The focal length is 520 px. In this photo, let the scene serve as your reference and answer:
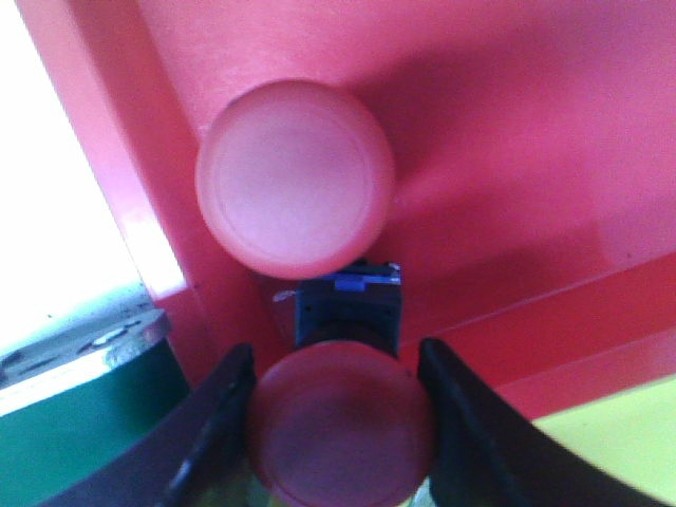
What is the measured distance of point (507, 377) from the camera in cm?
15.6

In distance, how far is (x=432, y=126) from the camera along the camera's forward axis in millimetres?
171

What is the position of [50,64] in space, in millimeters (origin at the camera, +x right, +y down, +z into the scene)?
(-77, -48, 142)

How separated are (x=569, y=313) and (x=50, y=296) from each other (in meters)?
0.178

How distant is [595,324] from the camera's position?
0.527ft

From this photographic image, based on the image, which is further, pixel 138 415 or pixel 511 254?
pixel 511 254

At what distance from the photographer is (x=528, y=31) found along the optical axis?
16.6 cm

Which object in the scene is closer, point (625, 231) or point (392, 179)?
point (392, 179)

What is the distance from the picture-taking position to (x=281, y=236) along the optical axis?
3.98 inches

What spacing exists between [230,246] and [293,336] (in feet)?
0.282

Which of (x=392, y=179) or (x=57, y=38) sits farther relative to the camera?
(x=57, y=38)

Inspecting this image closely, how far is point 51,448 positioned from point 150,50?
0.117 metres

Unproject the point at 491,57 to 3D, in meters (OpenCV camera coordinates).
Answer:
(0.050, -0.059, 0.167)

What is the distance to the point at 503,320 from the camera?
0.176m

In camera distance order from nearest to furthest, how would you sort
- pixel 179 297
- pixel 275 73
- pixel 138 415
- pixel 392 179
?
pixel 392 179, pixel 138 415, pixel 179 297, pixel 275 73

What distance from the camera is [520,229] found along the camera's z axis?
6.91 inches

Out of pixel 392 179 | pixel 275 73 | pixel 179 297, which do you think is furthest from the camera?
pixel 275 73

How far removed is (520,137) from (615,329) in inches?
2.59

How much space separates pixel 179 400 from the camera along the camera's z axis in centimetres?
13.3

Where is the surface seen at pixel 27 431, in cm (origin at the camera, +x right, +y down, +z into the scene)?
(-6.9, 4.3, 11.8)

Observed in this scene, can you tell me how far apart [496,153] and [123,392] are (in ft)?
0.430

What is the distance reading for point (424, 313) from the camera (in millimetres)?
181

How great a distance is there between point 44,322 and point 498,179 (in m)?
0.167
